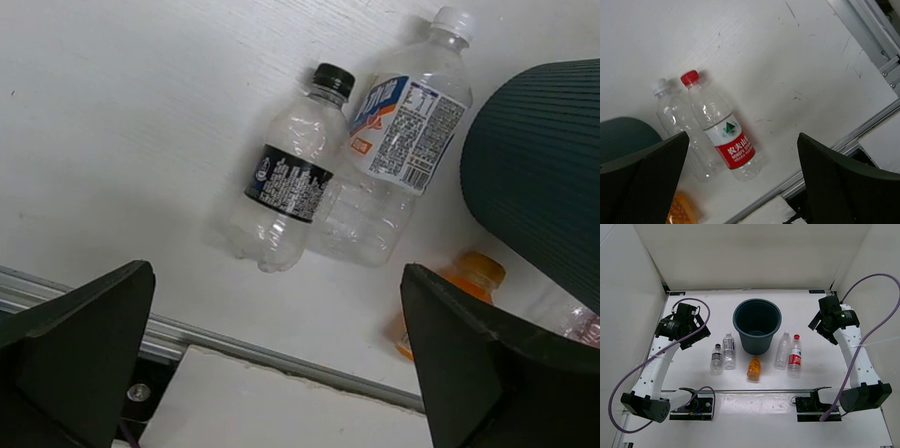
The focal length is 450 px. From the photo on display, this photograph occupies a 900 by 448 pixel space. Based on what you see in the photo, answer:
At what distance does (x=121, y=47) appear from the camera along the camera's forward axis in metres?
0.309

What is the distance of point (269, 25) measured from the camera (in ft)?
1.062

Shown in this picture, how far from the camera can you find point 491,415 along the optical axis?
8.3cm

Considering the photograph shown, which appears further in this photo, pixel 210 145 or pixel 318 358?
pixel 318 358

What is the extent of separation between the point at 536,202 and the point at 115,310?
276 mm

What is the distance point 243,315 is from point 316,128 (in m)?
0.189

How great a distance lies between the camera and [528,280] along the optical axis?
464mm

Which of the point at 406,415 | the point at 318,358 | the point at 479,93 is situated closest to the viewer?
the point at 479,93

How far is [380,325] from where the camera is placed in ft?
1.457

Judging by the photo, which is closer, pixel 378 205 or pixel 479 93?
pixel 378 205

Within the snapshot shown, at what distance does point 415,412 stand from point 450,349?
43.6 cm

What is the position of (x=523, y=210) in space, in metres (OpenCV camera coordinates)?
(0.157, -0.010, 0.318)

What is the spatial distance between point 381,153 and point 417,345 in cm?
20.2

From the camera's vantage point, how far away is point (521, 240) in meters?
0.337

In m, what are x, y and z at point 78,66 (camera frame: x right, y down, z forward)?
(-0.155, -0.110, 0.307)

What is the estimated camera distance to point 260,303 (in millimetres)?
407

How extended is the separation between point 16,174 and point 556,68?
0.415 meters

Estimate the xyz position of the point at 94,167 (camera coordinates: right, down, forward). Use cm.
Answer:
(-15.5, -4.3, 33.3)

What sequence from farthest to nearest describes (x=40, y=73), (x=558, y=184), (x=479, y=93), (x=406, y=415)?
(x=406, y=415) > (x=479, y=93) > (x=40, y=73) > (x=558, y=184)

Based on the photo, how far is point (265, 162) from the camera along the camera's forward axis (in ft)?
1.037

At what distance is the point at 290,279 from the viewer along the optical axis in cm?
40.3

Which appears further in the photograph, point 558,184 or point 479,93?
point 479,93

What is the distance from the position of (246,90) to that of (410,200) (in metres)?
0.147
